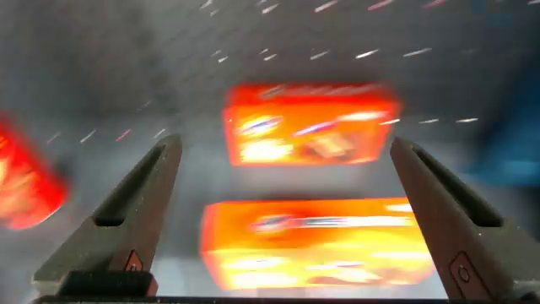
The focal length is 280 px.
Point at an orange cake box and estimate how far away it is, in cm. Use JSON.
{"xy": [297, 123], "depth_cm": 33.9}
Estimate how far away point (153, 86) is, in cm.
33.8
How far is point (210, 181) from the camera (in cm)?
38.1
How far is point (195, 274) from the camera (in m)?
0.30
